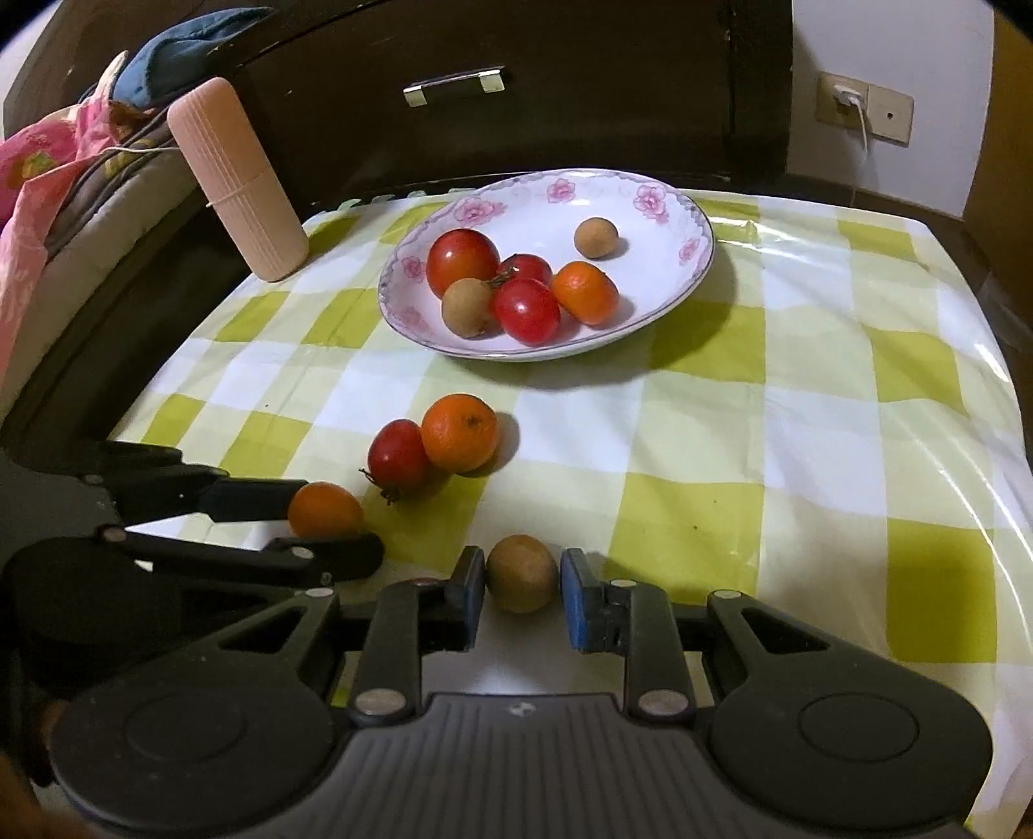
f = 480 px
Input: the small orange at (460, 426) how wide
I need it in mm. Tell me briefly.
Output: The small orange at (460, 426) is roughly 32 millimeters across.
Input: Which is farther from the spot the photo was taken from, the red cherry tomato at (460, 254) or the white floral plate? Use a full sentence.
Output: From the camera's viewpoint, the farther of the red cherry tomato at (460, 254) and the white floral plate is the white floral plate.
